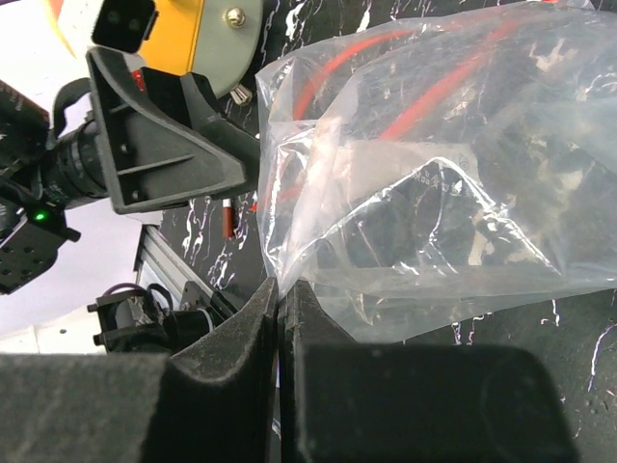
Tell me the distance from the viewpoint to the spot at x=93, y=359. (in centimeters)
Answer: 3 centimeters
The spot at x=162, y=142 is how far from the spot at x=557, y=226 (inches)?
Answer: 9 inches
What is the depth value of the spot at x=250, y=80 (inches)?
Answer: 22 inches
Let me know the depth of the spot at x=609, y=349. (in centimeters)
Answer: 24 centimeters
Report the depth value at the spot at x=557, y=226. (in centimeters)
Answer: 25 centimeters
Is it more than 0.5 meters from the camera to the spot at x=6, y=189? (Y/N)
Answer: N
